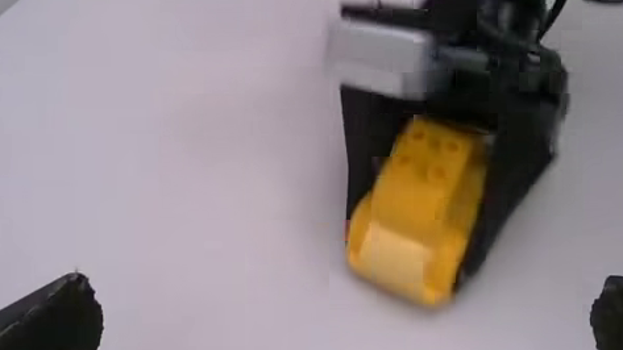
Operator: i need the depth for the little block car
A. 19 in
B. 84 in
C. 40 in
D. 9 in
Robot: D
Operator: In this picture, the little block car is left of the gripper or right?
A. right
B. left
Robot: A
